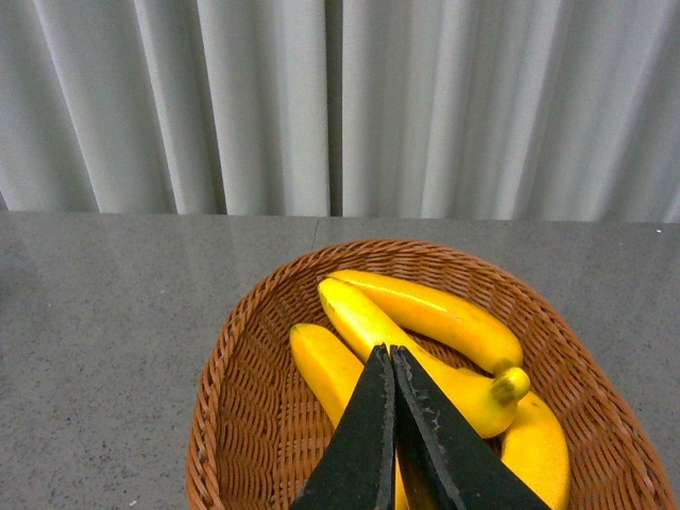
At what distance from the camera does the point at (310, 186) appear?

Roughly 62.0 cm

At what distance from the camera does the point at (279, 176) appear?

Roughly 64.3 cm

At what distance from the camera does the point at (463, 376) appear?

Roughly 28.1 cm

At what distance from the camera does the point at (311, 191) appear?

Roughly 62.5 cm

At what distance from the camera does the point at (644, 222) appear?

Roughly 62.1 cm

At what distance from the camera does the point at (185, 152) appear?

Roughly 59.5 cm

